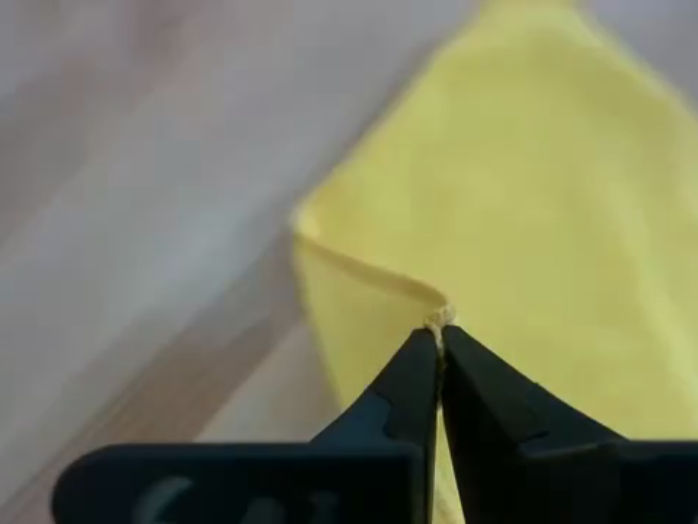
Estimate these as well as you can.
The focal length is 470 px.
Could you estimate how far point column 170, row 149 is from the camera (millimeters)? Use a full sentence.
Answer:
The camera sees point column 170, row 149 at a depth of 181 millimeters.
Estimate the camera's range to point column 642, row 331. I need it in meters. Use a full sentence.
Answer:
From where the picture was taken, point column 642, row 331 is about 0.197 meters away.
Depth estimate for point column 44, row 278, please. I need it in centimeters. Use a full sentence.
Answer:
The distance between the lens and point column 44, row 278 is 16.7 centimeters.
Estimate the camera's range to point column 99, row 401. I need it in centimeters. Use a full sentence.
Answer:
In this image, the depth of point column 99, row 401 is roughly 16.3 centimeters.
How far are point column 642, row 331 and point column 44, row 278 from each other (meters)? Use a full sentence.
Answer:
The segment joining point column 642, row 331 and point column 44, row 278 has a length of 0.235 meters.
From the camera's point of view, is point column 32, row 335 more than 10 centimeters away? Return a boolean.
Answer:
True
